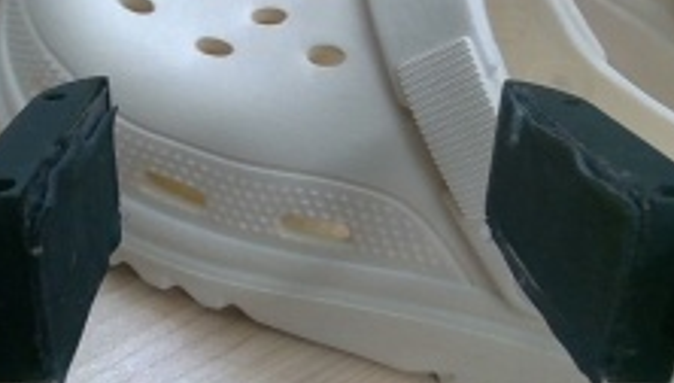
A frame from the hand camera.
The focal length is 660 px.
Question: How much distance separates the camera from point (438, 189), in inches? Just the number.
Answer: 5.9

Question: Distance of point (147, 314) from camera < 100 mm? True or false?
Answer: False.

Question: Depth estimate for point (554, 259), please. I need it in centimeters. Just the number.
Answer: 9.6

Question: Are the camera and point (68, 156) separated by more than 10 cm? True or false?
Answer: False.

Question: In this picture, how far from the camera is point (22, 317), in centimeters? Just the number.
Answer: 7.4

